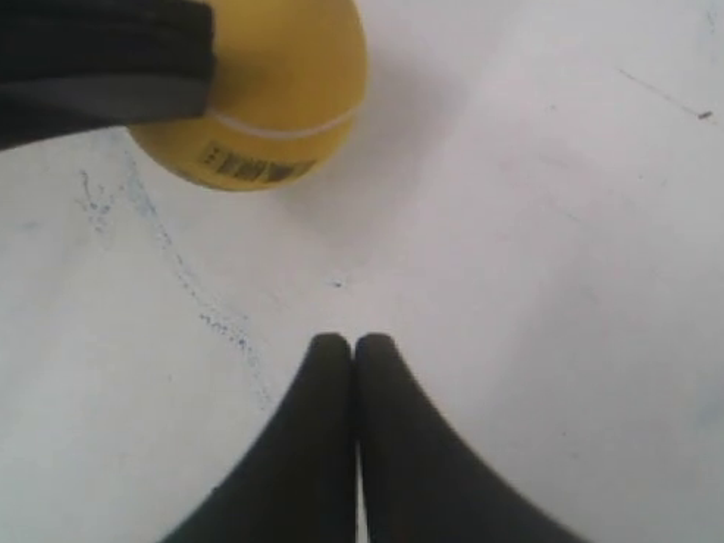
the point at [717, 228] distance from lens:
209 mm
the point at [359, 432] depth (from camera):
97 mm
the point at [705, 257] range from camera:
209 mm
3D dist the point at [359, 432] to the point at [705, 257]:
150 mm
measured depth of the point at [667, 156]:
210 mm
the point at [80, 248] distance to camera:
209 mm
Euclidean the point at [717, 228]–the point at [85, 426]:
188 mm
the point at [18, 483] z distance from camera:
209 mm
